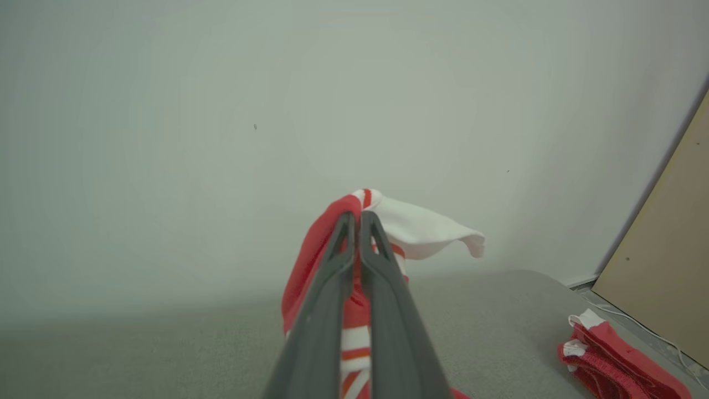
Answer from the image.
### I want to know how far the point at <328, 47> is from the camera.
Approx. 391 millimetres.

### how far away is the point at <75, 124> from the camera in this shot
Approx. 308 millimetres.

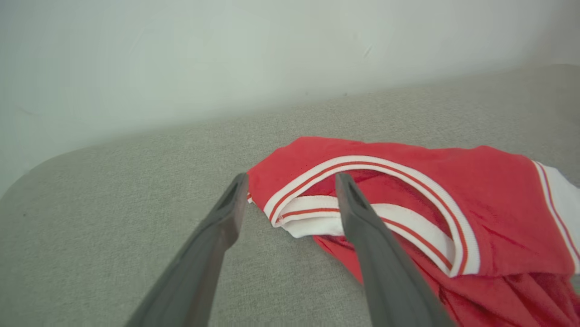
### I want to know how far the point at <84, 262> is from the camera.
Approx. 194 millimetres.

### how far away is the point at <196, 156> from the camera in this shot
Approx. 268 millimetres.

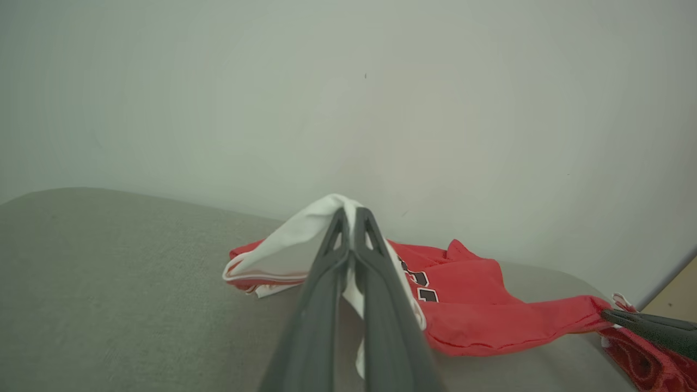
### I want to know how far the point at <592, 169> is from the camera.
Approx. 620 millimetres.

### how far away is the point at <456, 365> from the camera in this shot
Approx. 265 millimetres.

